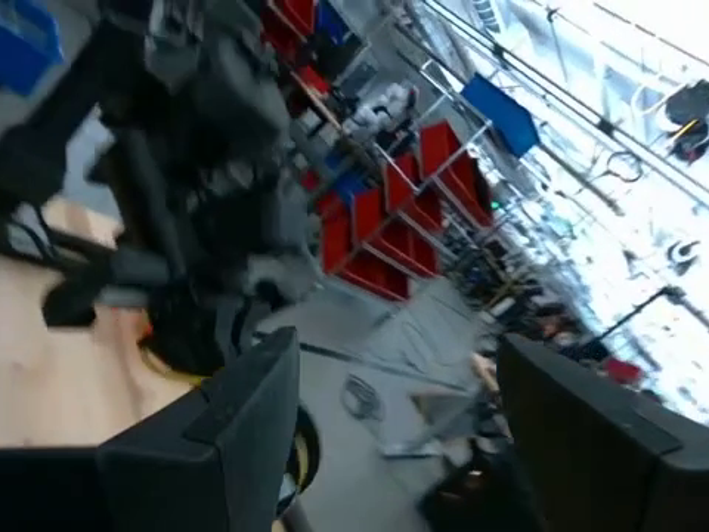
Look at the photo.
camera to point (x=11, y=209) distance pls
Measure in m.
0.60 m.
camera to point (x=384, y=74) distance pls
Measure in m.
5.31 m.
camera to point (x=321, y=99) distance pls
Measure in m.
4.15 m.
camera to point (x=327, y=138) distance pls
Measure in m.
3.98 m.
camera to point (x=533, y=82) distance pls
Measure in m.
4.44 m.
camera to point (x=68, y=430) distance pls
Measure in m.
0.53 m.
